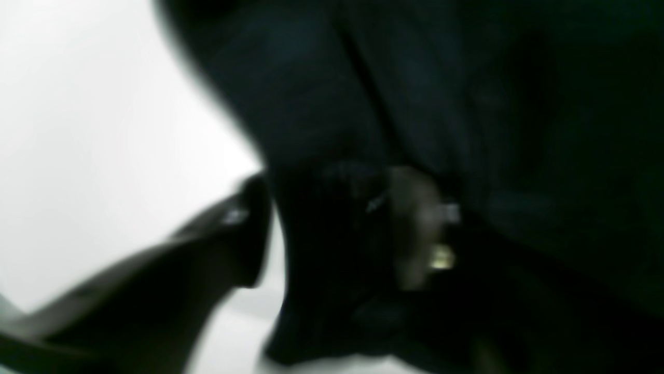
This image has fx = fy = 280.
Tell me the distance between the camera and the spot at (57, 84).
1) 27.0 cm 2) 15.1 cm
2
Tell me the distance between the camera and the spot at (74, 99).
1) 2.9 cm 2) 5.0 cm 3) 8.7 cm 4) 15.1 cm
4
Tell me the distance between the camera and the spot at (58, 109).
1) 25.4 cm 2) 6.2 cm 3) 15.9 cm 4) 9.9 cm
3
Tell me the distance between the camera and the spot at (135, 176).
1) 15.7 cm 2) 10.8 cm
1
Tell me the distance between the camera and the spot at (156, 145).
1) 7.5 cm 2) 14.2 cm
2
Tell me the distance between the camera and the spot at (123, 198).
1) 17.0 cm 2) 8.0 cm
1
